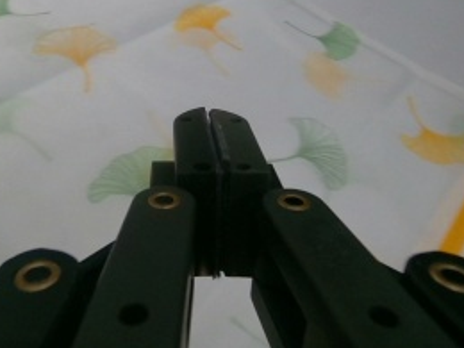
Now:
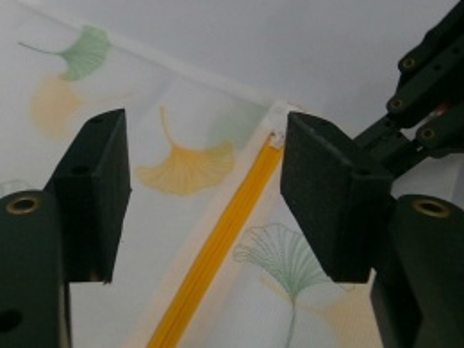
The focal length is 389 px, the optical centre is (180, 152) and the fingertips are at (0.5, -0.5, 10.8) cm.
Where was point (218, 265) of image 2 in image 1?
out of view
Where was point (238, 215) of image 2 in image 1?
out of view
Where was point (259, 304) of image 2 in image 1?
out of view
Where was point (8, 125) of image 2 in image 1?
[290, 79]
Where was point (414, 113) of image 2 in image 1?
out of view
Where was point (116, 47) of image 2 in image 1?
[363, 43]
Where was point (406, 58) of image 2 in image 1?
out of view
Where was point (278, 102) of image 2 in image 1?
out of view
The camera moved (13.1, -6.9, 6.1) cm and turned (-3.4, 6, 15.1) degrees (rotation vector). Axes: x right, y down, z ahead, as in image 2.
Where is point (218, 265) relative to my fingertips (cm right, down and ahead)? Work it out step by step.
Match in image 1: out of view, so can't triangulate
Estimated depth ≈ 17.6 cm
Right of the camera = (x − centre x) × depth ÷ focal length = (218 − 180) × 17.6 ÷ 389 = 1.7 cm
Down from the camera = (y − centre y) × depth ÷ focal length = (265 − 152) × 17.6 ÷ 389 = 5.1 cm
From the fingertips = (right, down, depth) − fingertips = (1.7, 5.1, 17.6) − (0.5, -0.5, 10.8) = (1.2, 5.6, 6.8) cm
If I closed now, would that point be between the fingertips? no
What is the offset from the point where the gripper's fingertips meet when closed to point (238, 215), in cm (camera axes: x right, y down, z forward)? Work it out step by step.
Match in image 1: out of view, so can't triangulate
Estimated depth ≈ 19.2 cm
Right of the camera = (x − centre x) × depth ÷ focal length = (238 − 180) × 19.2 ÷ 389 = 2.9 cm
Down from the camera = (y − centre y) × depth ÷ focal length = (215 − 152) × 19.2 ÷ 389 = 3.1 cm
From the fingertips = (right, down, depth) − fingertips = (2.9, 3.1, 19.2) − (0.5, -0.5, 10.8) = (2.4, 3.6, 8.4) cm
If I closed now, would that point be between the fingertips? no
